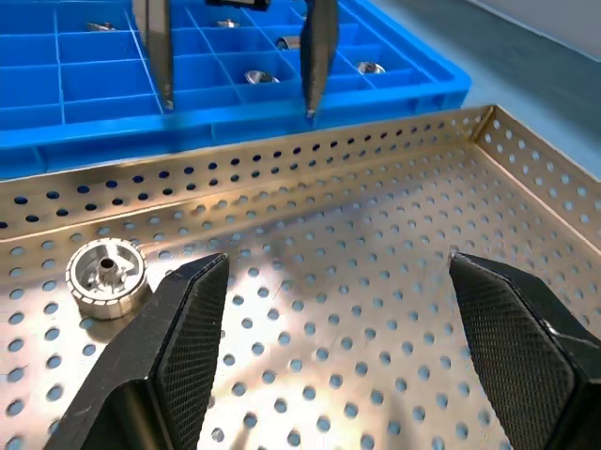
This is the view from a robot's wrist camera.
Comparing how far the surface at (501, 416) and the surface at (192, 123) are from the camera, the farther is the surface at (192, 123).
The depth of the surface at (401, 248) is 9.6 inches.
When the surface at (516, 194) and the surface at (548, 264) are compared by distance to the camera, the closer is the surface at (548, 264).
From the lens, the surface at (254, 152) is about 9.4 inches away.
